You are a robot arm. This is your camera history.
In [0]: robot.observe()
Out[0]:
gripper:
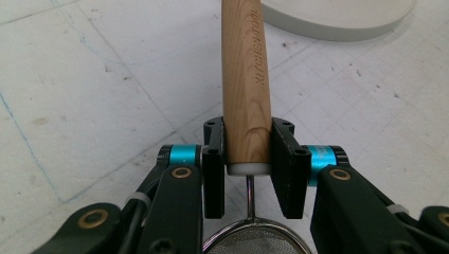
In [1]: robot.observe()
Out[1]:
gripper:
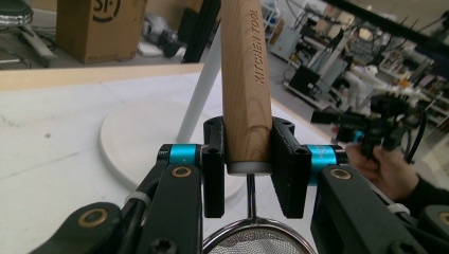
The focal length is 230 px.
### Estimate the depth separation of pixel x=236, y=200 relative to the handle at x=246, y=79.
About 20.9 cm

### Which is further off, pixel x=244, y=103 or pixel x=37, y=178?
Pixel x=37, y=178

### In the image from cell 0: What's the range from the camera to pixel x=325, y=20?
About 17.5 cm

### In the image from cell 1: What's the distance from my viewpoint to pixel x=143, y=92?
About 41.1 cm

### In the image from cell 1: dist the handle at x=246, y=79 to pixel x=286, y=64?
About 503.9 cm

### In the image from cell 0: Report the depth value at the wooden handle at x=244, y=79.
About 8.5 cm

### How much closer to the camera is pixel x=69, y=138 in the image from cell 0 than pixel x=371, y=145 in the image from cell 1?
21.9 cm

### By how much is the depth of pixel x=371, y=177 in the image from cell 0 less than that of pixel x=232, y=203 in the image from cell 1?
15.3 cm

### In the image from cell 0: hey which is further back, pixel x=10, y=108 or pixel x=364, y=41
Pixel x=364, y=41

